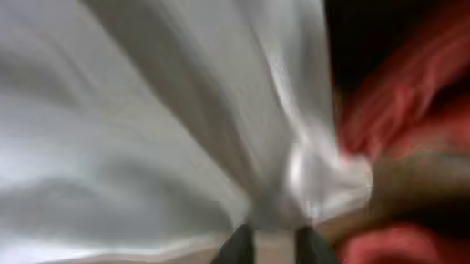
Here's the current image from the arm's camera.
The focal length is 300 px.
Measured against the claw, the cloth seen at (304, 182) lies right.
